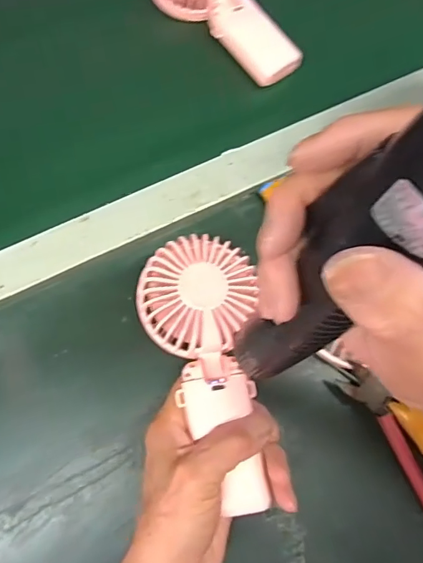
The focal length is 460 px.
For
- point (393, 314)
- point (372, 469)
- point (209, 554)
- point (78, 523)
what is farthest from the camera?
point (372, 469)

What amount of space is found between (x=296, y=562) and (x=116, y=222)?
282mm

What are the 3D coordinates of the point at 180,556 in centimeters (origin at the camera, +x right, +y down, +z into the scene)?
(-1.9, 15.4, 27.4)

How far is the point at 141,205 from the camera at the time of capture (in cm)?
38.6

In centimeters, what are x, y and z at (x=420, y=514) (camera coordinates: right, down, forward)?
(14.5, 16.3, 36.2)

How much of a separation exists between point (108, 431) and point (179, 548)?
0.106 meters

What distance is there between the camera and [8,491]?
1.078 feet

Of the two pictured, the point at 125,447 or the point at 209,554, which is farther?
the point at 125,447

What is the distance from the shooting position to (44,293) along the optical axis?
35.8 cm

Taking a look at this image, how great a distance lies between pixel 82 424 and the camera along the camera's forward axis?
1.150 feet

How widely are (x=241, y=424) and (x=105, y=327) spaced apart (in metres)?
0.132

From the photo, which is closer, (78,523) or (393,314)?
(393,314)

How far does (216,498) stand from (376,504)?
14.8 cm

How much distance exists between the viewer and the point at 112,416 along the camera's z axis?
356 mm

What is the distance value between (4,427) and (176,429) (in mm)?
134

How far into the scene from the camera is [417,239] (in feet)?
0.432

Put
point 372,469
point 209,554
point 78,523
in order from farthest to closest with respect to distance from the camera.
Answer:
1. point 372,469
2. point 78,523
3. point 209,554

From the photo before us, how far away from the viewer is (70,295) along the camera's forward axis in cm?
36.2

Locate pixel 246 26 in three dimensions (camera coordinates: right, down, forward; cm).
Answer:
(3.2, -24.5, 42.7)

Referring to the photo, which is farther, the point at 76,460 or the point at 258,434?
the point at 76,460

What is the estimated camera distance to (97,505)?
0.336 meters

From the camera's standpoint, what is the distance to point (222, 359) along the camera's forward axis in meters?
0.321

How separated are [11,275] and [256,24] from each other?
1.060ft
